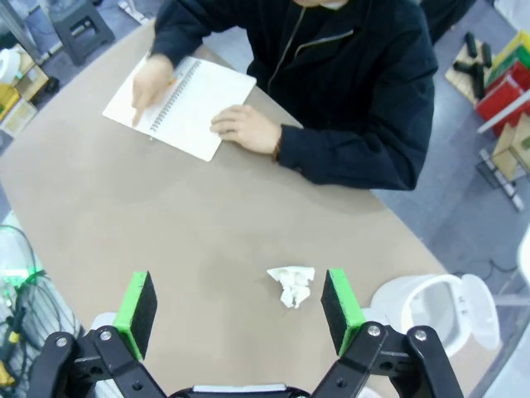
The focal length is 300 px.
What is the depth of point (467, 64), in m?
1.669
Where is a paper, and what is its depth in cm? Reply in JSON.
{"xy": [295, 278], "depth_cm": 52.0}
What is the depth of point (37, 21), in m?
1.700
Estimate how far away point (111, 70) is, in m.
0.609
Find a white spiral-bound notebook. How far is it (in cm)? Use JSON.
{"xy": [207, 87], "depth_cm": 59.7}
